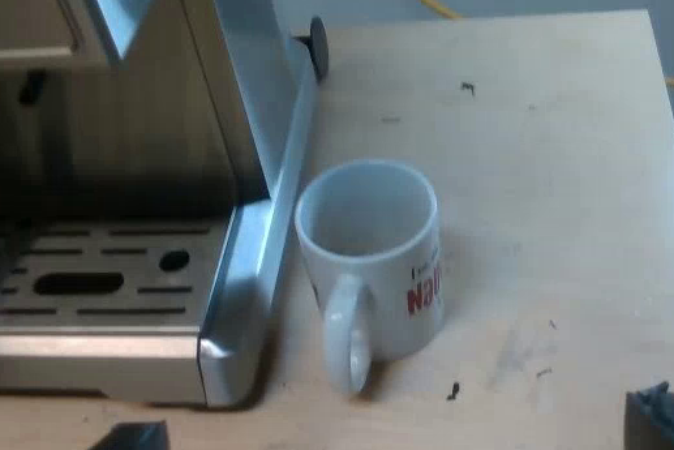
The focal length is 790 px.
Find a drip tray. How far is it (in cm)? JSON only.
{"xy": [95, 282], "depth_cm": 49.4}
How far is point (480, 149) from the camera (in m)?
0.62
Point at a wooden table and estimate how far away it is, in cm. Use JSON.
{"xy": [550, 204], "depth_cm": 57.9}
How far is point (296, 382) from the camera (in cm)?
49.8
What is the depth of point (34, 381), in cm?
48.3
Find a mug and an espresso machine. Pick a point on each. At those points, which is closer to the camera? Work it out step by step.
Mug: pixel (373, 268), depth ≈ 43.4 cm
Espresso machine: pixel (257, 230), depth ≈ 51.3 cm
Compare the depths: 43.4 < 51.3
Answer: mug
